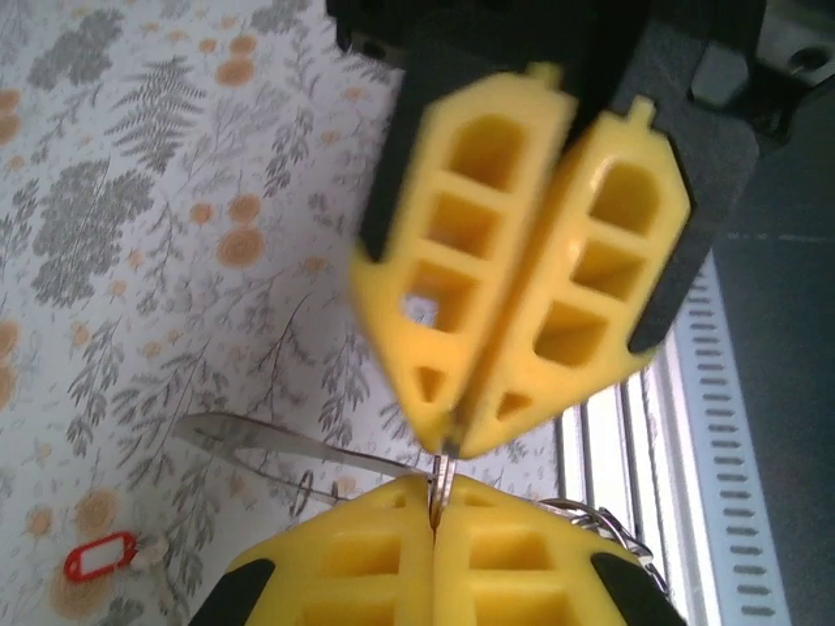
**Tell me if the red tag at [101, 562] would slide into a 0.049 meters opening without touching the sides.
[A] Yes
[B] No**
[A]

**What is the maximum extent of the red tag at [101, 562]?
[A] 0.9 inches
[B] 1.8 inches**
[B]

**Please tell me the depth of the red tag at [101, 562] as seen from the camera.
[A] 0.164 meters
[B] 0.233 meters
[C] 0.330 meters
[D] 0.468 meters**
[C]

